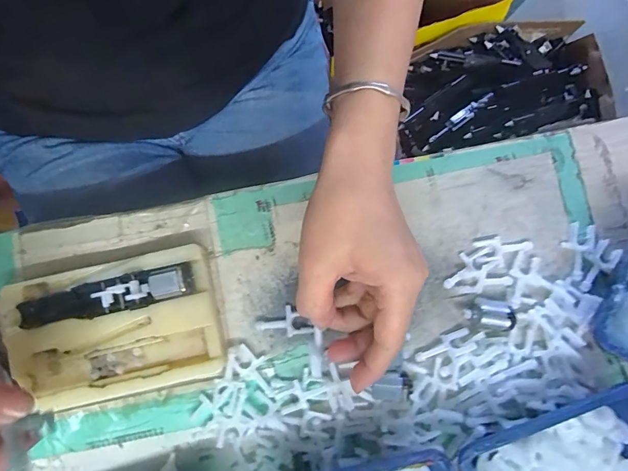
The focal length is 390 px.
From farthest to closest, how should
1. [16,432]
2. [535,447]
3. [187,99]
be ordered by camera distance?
1. [187,99]
2. [535,447]
3. [16,432]

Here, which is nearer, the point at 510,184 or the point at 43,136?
the point at 510,184

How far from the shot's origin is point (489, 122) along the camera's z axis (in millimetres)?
581

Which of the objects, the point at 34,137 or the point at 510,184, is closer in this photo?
the point at 510,184

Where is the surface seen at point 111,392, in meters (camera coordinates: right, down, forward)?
(-0.136, 0.105, 0.258)

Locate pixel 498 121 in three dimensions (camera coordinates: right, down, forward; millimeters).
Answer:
(267, -166, 580)

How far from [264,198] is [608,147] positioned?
263 mm

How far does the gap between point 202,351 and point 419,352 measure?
0.151m

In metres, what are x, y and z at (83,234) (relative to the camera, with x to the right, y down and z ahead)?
(-0.173, -0.001, 0.290)

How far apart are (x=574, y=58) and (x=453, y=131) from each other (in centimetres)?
24.3

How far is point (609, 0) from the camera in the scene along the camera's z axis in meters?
0.753

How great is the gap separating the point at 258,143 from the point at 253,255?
14.4 cm

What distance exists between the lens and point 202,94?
342 mm

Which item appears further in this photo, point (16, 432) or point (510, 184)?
point (510, 184)

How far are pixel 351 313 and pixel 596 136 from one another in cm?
23.5

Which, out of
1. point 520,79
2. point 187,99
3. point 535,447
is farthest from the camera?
point 520,79

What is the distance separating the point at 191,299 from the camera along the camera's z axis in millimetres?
265

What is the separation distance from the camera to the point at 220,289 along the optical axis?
0.287m

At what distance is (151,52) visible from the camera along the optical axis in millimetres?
292

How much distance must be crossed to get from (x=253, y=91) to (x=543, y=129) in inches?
9.83

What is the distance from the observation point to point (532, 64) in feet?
1.995

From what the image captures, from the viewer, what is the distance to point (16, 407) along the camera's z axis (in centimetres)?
20.0

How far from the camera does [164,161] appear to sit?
385 mm
